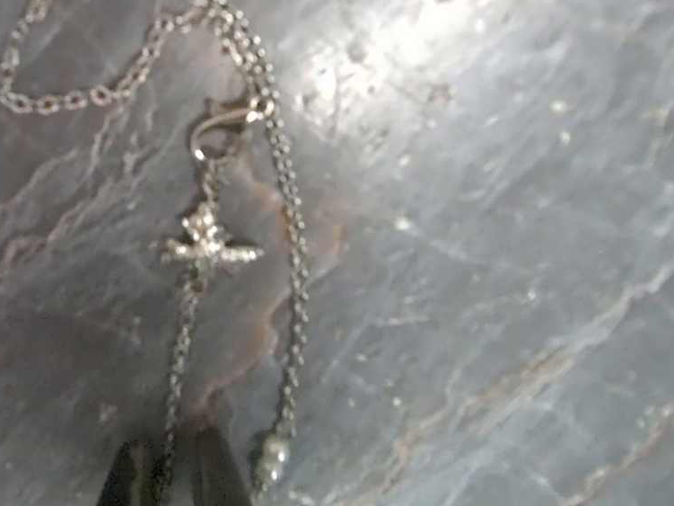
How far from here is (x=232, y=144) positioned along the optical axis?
7.5 cm

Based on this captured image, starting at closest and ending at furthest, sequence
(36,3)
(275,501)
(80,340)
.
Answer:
(36,3) < (80,340) < (275,501)

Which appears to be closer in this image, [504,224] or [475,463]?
[504,224]

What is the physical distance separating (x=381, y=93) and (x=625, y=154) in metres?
0.034

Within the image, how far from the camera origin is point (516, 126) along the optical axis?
0.085m

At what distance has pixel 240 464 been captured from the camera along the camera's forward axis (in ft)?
0.333

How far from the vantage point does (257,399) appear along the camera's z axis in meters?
0.096

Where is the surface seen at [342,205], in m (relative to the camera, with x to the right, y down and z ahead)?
(0.000, -0.006, 0.084)

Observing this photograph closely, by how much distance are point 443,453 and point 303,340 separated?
3.2cm

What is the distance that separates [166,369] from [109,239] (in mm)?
22

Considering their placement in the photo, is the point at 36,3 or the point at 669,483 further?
the point at 669,483

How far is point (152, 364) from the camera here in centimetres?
8.8

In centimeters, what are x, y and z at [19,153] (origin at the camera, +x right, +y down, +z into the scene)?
(-3.9, -1.1, 6.7)

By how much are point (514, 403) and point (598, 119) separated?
4.3 cm

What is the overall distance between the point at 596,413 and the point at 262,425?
0.172 ft

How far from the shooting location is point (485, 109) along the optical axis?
0.272 feet

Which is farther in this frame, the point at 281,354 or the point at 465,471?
the point at 465,471

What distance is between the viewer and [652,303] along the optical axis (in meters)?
0.106

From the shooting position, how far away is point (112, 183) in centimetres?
7.3

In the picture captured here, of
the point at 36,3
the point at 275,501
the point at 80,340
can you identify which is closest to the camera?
the point at 36,3

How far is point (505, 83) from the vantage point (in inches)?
3.22

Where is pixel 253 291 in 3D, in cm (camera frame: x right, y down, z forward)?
(-1.2, 0.5, 8.6)
